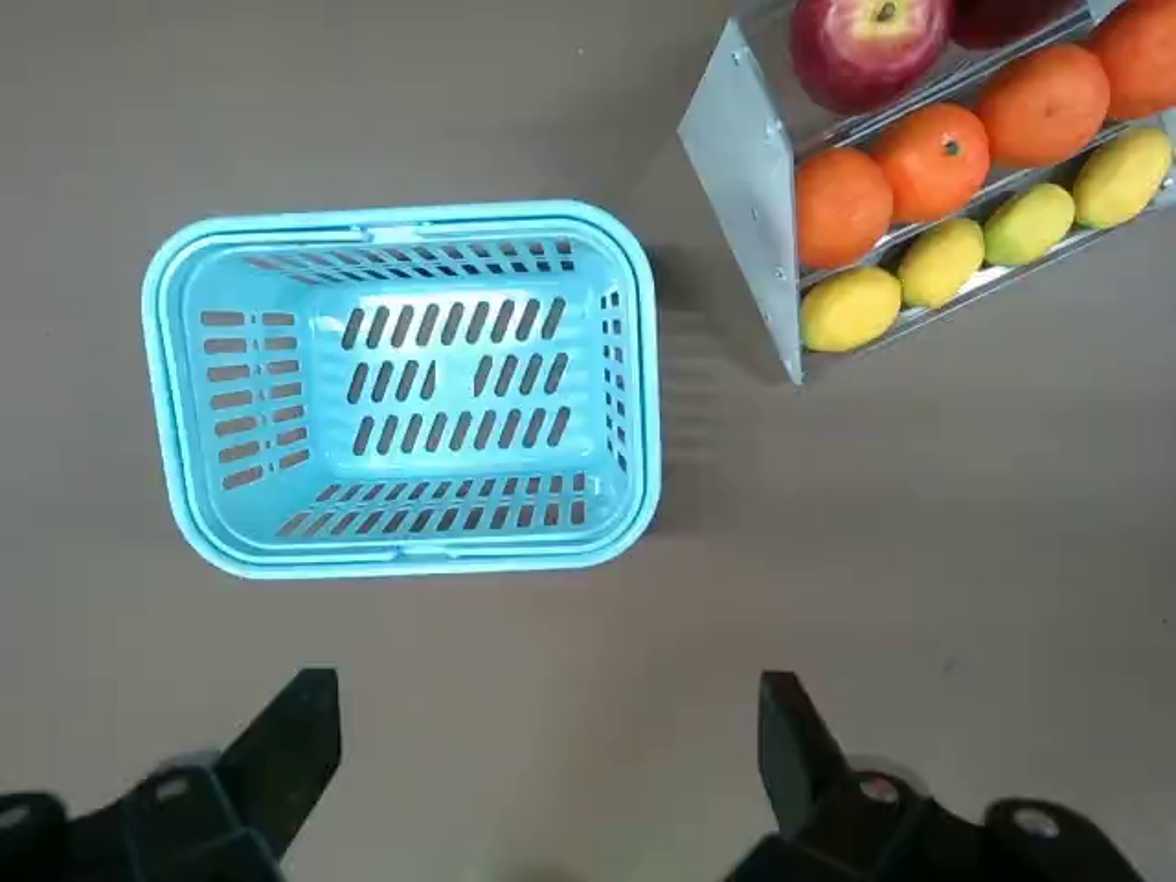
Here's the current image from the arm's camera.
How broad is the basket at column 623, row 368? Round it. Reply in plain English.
The breadth of the basket at column 623, row 368 is about 13 inches.
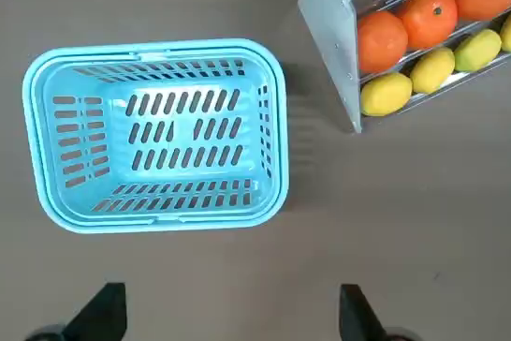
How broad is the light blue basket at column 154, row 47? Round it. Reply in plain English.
The breadth of the light blue basket at column 154, row 47 is about 13 inches.
